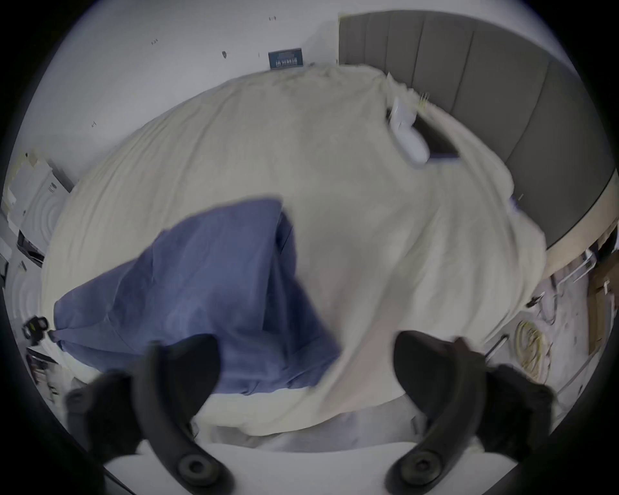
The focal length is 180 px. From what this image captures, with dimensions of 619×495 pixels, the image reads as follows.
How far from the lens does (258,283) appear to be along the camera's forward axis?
0.573 ft

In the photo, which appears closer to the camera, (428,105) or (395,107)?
(395,107)

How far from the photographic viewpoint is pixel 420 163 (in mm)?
218

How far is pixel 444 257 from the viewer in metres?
0.16

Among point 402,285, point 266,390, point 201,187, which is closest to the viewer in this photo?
point 266,390

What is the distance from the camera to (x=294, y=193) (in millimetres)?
213

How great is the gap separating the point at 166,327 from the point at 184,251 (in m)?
0.10

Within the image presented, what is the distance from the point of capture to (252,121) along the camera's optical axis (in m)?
0.30

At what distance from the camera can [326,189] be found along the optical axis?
0.693 ft

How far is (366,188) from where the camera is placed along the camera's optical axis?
20.8 centimetres

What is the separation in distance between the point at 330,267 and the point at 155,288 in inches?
8.82

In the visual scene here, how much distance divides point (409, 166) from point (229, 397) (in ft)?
1.16

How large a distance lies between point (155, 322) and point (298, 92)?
551 mm

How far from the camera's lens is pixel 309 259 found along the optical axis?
17.7 centimetres

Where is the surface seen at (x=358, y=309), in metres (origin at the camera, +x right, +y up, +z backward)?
(0.043, -0.054, -0.152)

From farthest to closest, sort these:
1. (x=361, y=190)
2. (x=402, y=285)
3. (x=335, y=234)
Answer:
(x=361, y=190) > (x=335, y=234) > (x=402, y=285)

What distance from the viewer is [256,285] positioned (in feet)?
0.57

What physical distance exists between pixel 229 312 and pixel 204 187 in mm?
186

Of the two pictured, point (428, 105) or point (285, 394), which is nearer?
point (285, 394)

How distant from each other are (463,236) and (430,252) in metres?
0.06

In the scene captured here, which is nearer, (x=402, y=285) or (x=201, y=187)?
(x=402, y=285)

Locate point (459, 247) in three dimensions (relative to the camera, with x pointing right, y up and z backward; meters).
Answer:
(0.170, 0.001, -0.163)

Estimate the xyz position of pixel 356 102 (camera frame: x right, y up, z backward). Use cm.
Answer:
(9.9, 30.8, -30.0)
